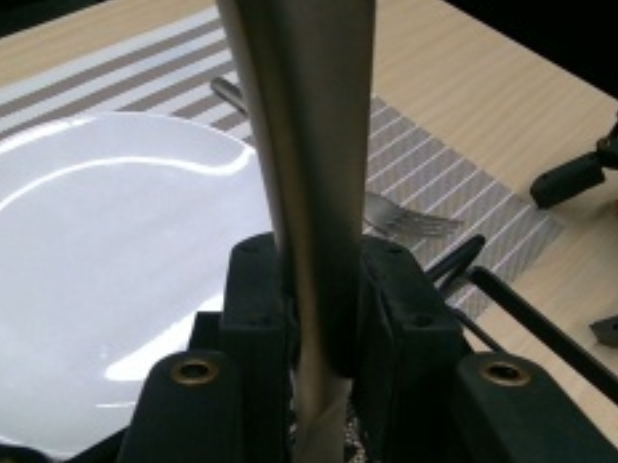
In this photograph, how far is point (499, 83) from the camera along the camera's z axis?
446 mm

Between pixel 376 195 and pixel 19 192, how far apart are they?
7.81 inches

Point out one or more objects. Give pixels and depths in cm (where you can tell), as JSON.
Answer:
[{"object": "fork", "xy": [398, 214], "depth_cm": 33.6}, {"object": "flat silver utensil", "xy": [305, 97]}, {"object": "white plate", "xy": [65, 256], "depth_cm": 28.0}]

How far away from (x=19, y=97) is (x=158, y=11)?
13.3cm

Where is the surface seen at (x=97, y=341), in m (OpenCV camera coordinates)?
(-0.096, 0.050, 0.255)

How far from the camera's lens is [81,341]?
253 millimetres

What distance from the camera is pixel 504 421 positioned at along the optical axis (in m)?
0.063

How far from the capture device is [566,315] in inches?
12.50

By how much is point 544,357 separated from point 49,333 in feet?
0.789

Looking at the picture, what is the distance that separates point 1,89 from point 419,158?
269mm

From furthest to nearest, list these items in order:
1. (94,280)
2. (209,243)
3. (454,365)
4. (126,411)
(209,243) > (94,280) > (126,411) > (454,365)

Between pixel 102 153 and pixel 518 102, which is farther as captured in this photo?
pixel 518 102

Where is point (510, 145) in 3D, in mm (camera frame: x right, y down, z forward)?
(135, -58, 402)

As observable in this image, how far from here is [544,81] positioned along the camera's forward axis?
457 millimetres

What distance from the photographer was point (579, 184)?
13.74 inches

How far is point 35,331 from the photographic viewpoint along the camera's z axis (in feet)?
0.829

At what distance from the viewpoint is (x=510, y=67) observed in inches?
18.17

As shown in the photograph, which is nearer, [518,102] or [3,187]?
[3,187]
